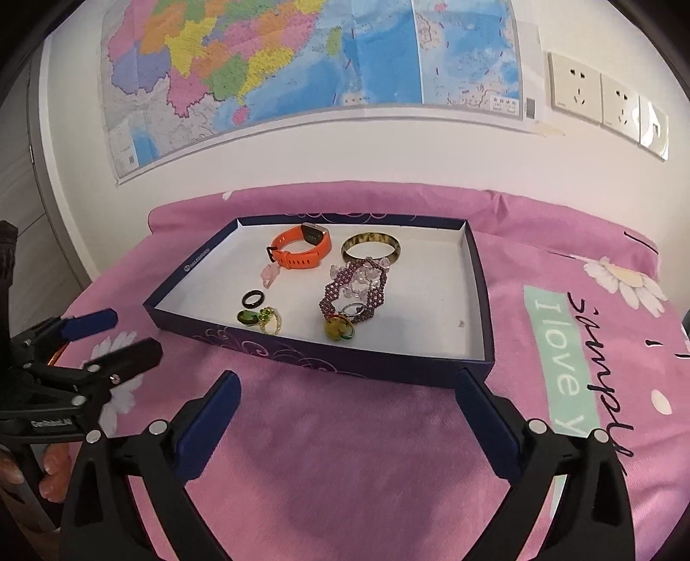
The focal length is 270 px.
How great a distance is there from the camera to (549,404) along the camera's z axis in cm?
12.7

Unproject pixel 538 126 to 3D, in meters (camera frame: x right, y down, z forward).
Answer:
(0.249, -0.223, 0.221)

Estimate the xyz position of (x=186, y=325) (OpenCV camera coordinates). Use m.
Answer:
(-0.136, 0.023, 0.195)

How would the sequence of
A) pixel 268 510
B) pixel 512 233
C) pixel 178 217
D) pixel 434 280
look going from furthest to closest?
pixel 178 217
pixel 512 233
pixel 434 280
pixel 268 510

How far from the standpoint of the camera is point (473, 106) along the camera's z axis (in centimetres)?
24.0

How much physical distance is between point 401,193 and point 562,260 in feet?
0.745

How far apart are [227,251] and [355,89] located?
0.272 metres

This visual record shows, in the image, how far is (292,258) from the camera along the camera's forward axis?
25.8cm

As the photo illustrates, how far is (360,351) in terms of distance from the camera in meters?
0.148

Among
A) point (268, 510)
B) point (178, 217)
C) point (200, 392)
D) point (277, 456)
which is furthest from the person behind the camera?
point (178, 217)

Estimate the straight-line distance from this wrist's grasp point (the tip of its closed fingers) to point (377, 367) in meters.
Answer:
0.031

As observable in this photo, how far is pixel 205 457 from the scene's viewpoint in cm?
6.6

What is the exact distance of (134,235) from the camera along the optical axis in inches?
23.93

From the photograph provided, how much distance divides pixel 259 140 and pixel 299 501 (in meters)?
0.445

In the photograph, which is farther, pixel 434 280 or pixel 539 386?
pixel 434 280

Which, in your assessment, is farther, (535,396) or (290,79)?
(290,79)

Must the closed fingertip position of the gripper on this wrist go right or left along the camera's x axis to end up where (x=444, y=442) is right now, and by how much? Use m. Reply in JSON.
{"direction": "right", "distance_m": 0.054}

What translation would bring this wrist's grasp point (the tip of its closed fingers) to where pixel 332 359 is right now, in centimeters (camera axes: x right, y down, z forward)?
(-1.0, 0.1, 3.2)

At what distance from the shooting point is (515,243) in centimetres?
26.1

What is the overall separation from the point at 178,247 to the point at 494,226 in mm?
491

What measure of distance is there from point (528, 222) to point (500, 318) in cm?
19.5

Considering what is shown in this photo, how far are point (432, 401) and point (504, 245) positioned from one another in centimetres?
20.7

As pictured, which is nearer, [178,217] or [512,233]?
[512,233]

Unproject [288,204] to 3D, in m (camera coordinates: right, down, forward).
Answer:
(-0.091, -0.146, 0.386)

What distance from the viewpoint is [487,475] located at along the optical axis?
0.104 meters

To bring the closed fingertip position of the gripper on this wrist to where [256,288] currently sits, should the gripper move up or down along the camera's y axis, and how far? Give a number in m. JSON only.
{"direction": "up", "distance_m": 0.047}

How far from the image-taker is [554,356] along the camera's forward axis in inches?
6.01
